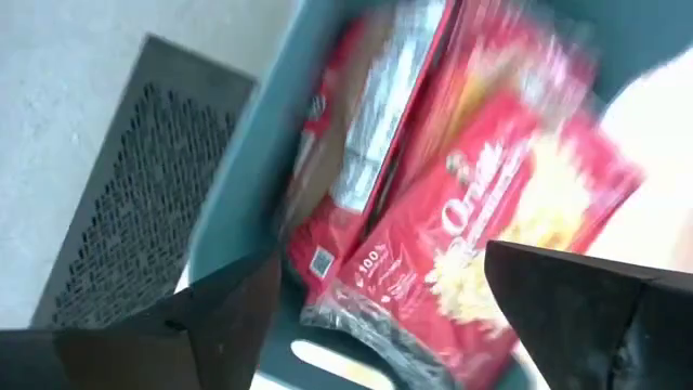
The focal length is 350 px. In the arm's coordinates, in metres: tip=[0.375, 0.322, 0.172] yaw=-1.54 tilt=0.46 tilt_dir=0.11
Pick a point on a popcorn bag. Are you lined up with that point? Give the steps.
Popcorn bag: at (531, 180)
Going straight down, the gripper lands at: (376, 251)
Offset right in the picture ≈ 0.077 m
Offset up in the picture ≈ 0.034 m
Picture right, in the arm's axes = (cos(yaw), sin(yaw)) = (cos(-1.54), sin(-1.54)) = (0.031, -1.000)
Picture up, in the arm's axes = (-sin(yaw), cos(yaw)) = (1.000, 0.031)
Move = offset right × picture right + offset up × picture up = 0.077 × (0.031, -1.000) + 0.034 × (1.000, 0.031) = (0.036, -0.076) m
Target = tip + move = (0.375, 0.322) + (0.036, -0.076) = (0.411, 0.246) m
Length of the move = √(0.036² + (-0.076)²) = 0.084 m
Lined up (within 0.02 m)? 0.084 ≥ 0.02, so no
